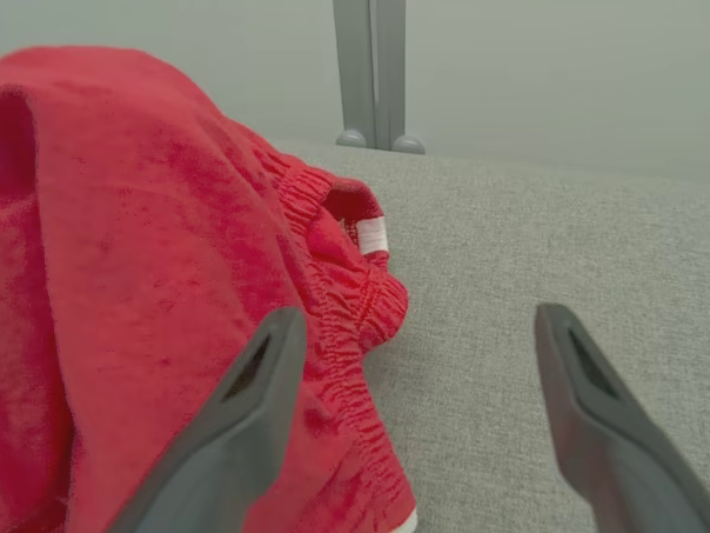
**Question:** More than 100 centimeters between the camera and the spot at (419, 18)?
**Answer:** no

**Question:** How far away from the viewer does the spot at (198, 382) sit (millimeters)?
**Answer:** 120

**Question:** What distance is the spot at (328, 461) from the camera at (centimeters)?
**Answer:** 13.4

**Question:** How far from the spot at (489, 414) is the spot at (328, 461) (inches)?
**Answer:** 3.5

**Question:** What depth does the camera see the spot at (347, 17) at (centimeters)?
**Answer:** 61.9

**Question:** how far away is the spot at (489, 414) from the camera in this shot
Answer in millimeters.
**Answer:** 204

